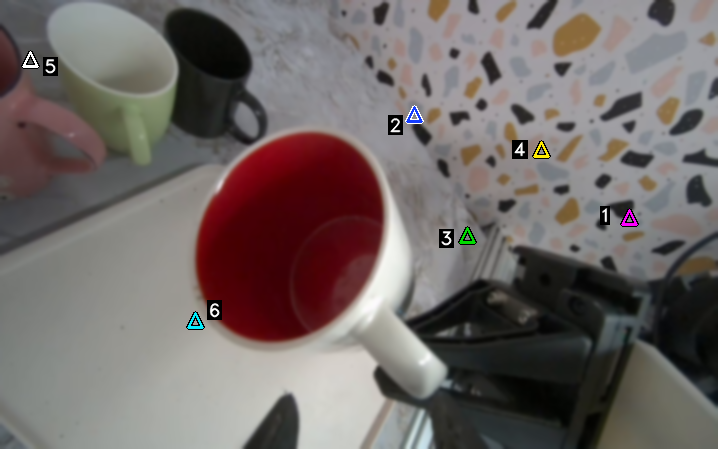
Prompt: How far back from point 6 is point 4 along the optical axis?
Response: About 32.8 centimeters.

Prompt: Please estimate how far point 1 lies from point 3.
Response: About 33.9 centimeters.

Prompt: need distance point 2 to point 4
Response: About 29.7 centimeters.

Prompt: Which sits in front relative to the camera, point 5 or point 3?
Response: Point 5.

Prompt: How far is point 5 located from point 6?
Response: About 29.2 centimeters.

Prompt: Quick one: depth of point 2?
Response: About 72.9 centimeters.

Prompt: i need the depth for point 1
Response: About 60.4 centimeters.

